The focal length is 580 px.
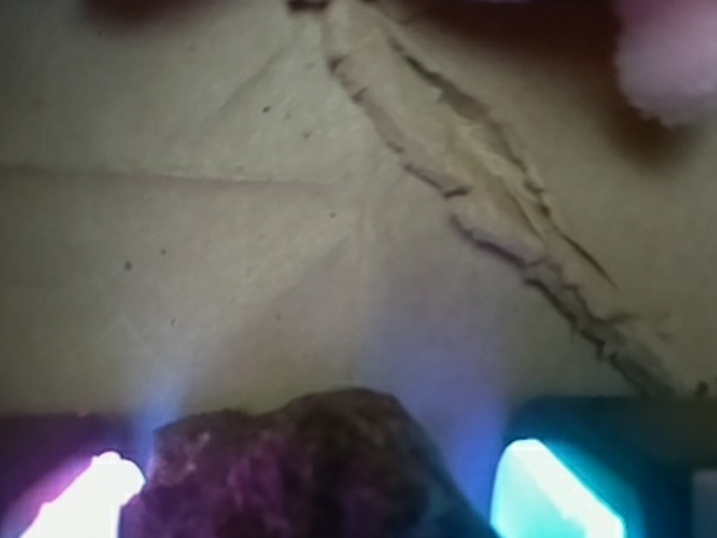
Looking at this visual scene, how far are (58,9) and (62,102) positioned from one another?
0.011m

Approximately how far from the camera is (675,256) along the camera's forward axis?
0.069 m

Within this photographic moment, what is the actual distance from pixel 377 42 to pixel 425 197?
0.018 metres

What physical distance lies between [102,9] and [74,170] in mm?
19

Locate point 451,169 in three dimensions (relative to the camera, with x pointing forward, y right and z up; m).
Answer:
(0.066, 0.010, 0.011)

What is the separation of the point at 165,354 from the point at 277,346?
13 millimetres

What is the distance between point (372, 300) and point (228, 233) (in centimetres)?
1.8

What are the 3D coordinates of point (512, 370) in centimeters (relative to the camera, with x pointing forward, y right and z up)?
(6.8, 1.8, -1.2)

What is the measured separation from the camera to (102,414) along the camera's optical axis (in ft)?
0.206

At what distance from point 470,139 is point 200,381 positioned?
4.1 centimetres

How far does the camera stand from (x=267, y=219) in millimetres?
64

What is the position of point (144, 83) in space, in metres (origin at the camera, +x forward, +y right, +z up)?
(0.063, -0.024, 0.021)

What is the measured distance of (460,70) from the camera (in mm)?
66

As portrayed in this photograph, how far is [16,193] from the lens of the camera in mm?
62

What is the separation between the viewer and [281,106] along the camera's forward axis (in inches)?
2.50

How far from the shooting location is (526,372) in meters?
0.069

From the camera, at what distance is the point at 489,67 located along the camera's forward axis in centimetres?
6.7

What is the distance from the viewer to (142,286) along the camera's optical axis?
0.063m
